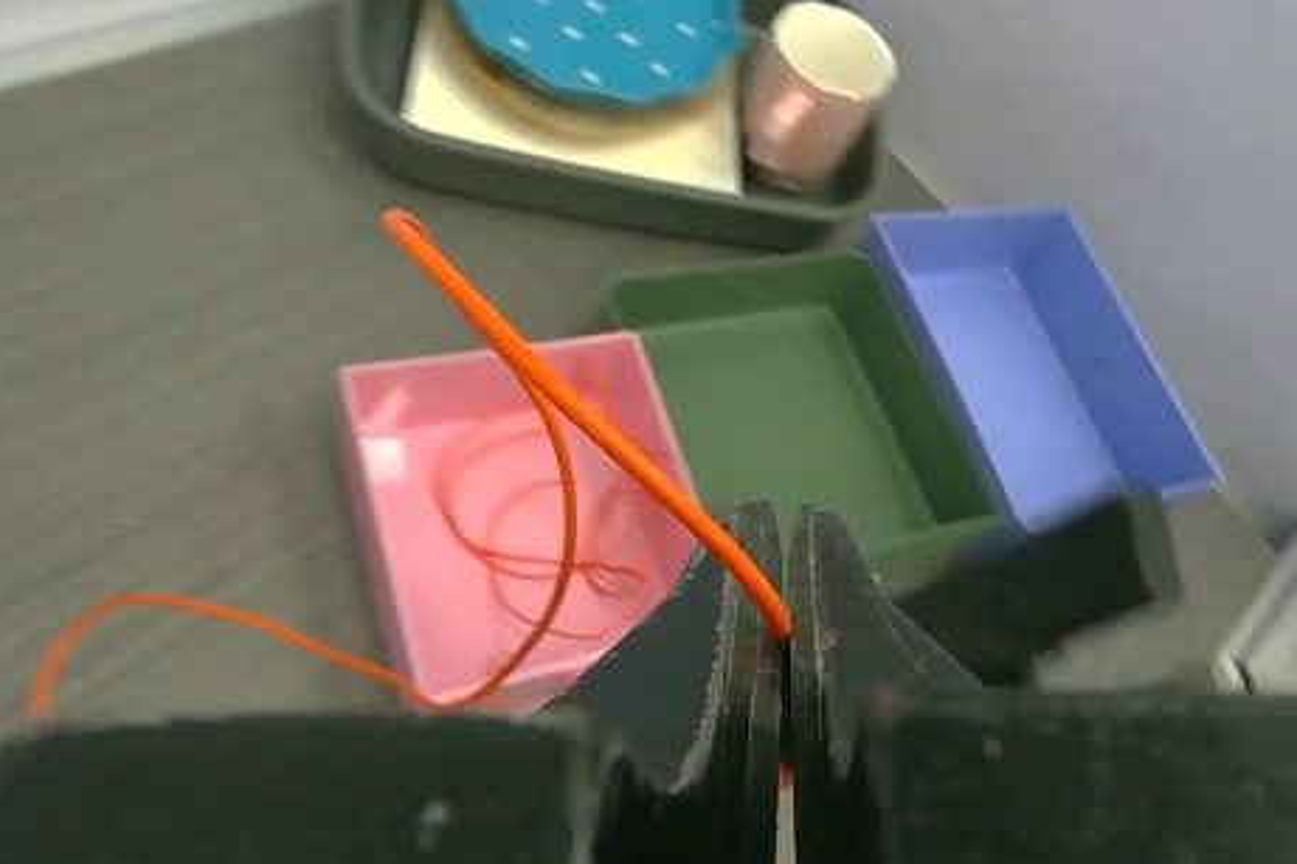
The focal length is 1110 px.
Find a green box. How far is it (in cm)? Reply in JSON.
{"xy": [786, 364], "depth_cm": 71.0}
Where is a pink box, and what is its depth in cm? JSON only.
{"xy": [448, 631], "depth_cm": 53.9}
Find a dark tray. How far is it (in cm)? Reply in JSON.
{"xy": [381, 15], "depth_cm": 68.3}
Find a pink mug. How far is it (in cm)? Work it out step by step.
Pixel: (822, 71)
Endpoints: (770, 181), (853, 15)
Apparent span = sqrt((853 - 770)^2 + (181 - 15)^2) = 186 px
Physical span: about 12.3 cm
Depth = focal length * physical span / apparent span = 1110 * 12.3 / 186 = 73.4 cm
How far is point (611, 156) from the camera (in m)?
0.700
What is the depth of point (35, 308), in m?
0.545
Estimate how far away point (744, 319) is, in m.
0.713
